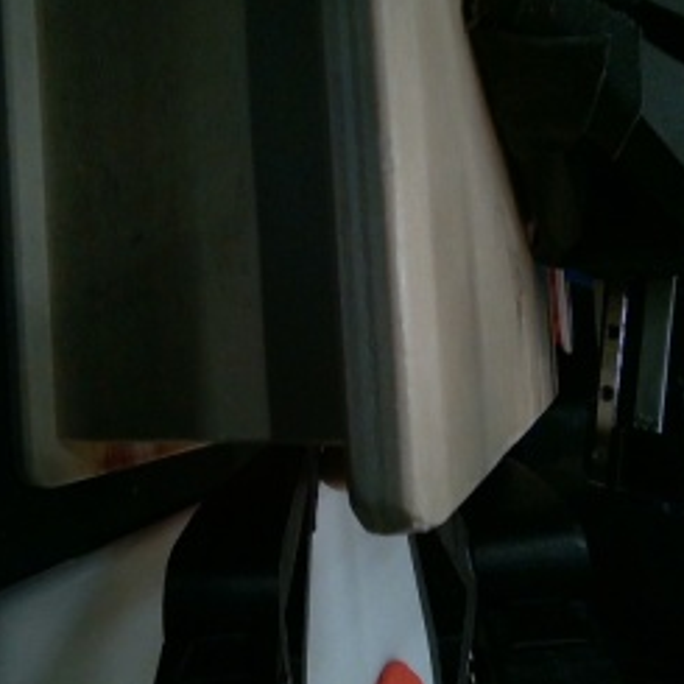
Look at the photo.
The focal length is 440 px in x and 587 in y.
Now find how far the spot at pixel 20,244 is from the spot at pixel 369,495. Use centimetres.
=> 10.2 centimetres.
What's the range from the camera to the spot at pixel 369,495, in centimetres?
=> 5.7 centimetres.
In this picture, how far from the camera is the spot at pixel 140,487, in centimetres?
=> 14.3 centimetres.
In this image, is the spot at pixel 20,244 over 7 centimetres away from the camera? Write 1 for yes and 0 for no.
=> 1
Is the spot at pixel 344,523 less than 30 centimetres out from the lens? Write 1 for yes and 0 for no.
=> 1
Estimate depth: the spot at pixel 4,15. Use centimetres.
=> 10.5 centimetres.
